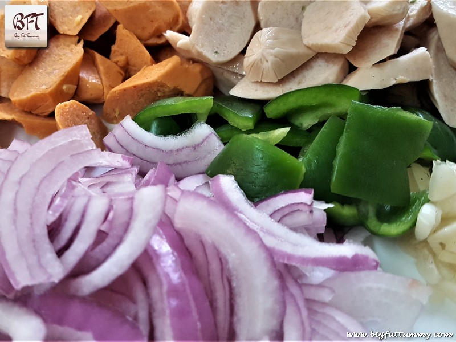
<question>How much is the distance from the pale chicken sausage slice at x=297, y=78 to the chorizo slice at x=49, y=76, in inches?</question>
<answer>3.9 in</answer>
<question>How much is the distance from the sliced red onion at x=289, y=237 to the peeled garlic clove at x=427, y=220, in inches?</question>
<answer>1.8 in</answer>
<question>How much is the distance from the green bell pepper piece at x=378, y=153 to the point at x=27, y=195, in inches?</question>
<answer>4.2 in</answer>
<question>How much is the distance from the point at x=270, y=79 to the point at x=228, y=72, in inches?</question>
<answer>1.0 in</answer>
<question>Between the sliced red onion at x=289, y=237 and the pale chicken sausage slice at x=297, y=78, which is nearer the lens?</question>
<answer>the sliced red onion</answer>
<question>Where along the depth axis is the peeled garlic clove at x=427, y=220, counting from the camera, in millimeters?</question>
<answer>181 mm</answer>
